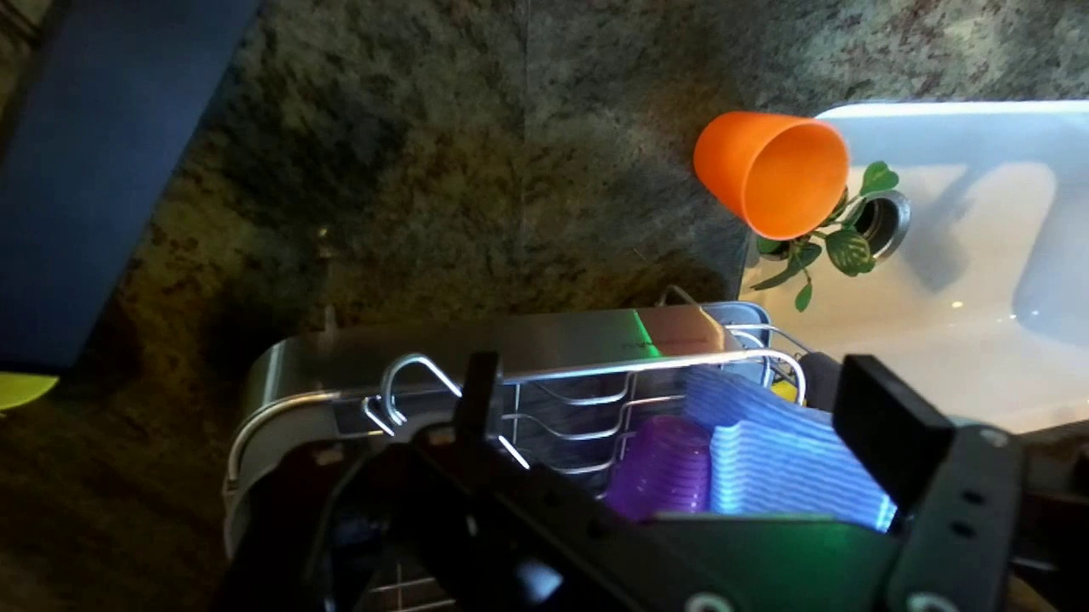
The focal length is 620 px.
The purple cup at <659, 483> appears at a camera distance of 44.3 cm.
From the plant at <845, 243> to the dish rack at <580, 396> it is 35.5 cm.
The estimated width of the orange cup at <780, 185> is 9.6 cm.
Between the dish rack and the plant, the one that comes first in depth is the dish rack.
